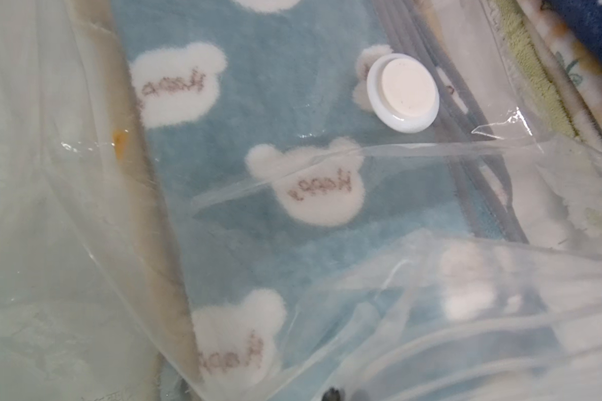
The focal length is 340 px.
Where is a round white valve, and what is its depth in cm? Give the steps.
Pixel: (401, 89)
Opposite edges: (391, 54), (415, 132)
Apparent size = √((415 − 391)² + (132 − 54)²) = 82 px
True size ≈ 4.5 cm
Distance from the camera = focal length × true size ÷ apparent size = 340 × 4.5 ÷ 82 = 18.7 cm
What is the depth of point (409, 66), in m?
0.189
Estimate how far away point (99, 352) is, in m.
0.194
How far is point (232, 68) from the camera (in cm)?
16.4
